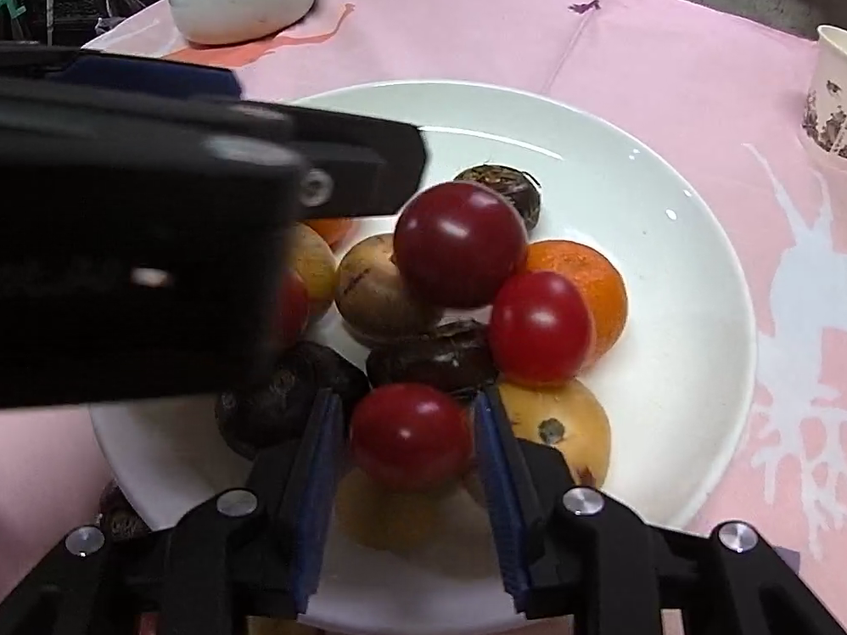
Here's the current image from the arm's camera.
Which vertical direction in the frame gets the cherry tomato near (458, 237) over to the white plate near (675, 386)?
Down.
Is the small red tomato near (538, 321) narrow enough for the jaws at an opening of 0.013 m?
No.
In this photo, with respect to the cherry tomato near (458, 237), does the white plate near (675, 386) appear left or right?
Right.
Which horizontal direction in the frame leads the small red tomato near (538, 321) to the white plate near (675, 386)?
Right.
